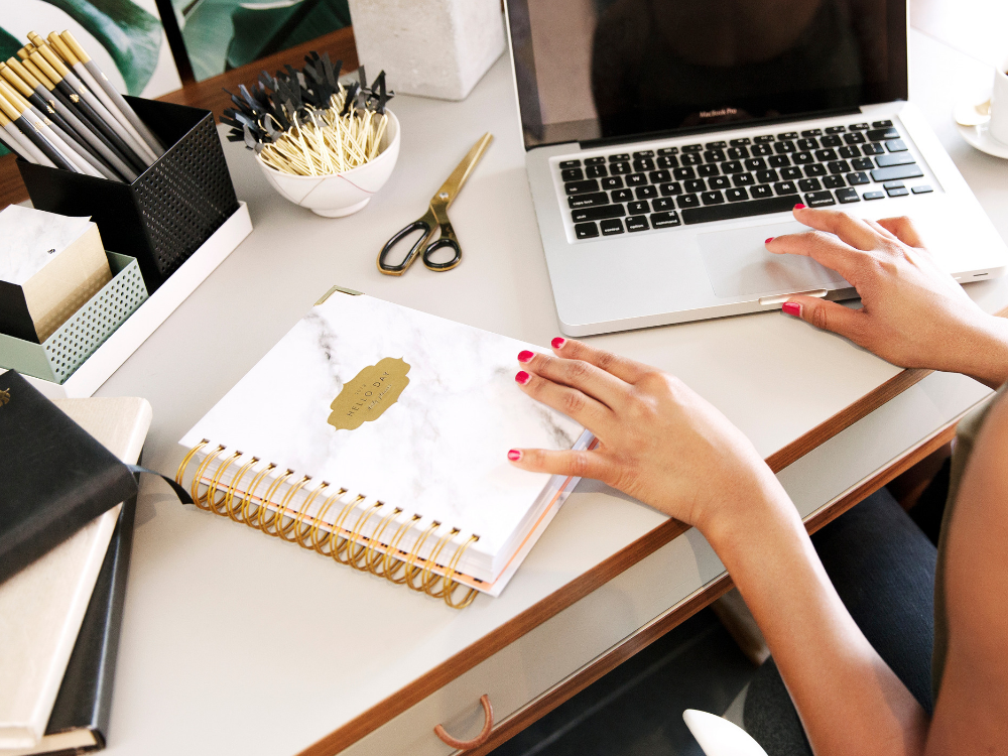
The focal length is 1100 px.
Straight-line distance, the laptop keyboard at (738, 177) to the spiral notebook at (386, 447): 367 millimetres.
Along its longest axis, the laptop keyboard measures 271 millimetres.
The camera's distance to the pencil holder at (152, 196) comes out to 793 millimetres.
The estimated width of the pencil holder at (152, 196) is 135 millimetres.
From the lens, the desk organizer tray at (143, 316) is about 802 millimetres away.
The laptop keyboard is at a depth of 860 millimetres.
